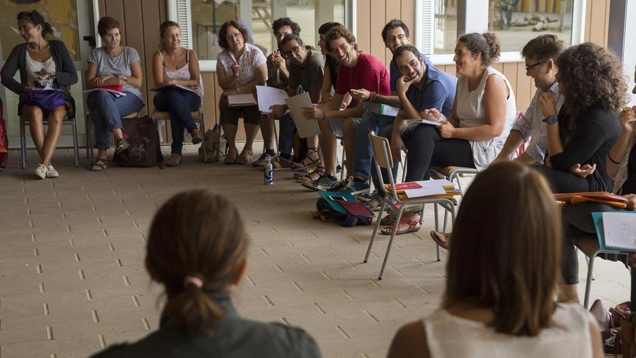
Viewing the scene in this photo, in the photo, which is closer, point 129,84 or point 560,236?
point 560,236

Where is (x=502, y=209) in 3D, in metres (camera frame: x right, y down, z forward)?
(0.30, 0.05, 1.13)

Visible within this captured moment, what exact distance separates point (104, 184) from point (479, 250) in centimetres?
487

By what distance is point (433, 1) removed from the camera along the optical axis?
303 inches

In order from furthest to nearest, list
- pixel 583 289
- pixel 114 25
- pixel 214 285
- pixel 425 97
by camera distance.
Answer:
pixel 114 25
pixel 425 97
pixel 583 289
pixel 214 285

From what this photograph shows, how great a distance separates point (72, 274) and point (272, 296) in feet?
3.49

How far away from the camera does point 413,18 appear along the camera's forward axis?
25.2ft

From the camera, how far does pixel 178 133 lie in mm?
6410

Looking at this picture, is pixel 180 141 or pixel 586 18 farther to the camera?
pixel 586 18

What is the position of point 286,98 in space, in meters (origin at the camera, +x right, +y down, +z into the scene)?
(-0.24, -0.62, 5.50)

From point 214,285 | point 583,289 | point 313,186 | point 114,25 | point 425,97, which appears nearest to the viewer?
point 214,285

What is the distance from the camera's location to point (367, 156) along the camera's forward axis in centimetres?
480

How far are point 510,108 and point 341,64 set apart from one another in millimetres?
1384

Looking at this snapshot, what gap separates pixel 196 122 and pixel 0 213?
2476 mm

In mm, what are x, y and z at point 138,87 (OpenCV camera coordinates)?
(-1664, -845, 6531)

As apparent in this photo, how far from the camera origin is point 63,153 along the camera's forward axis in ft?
23.0

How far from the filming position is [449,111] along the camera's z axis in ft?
15.1

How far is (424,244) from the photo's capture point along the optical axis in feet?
13.0

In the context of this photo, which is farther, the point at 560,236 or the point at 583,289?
the point at 583,289

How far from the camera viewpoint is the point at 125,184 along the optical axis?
18.4 ft

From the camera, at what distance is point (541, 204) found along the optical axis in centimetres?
113

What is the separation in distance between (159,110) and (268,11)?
1765 millimetres

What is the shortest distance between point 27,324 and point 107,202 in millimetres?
2198
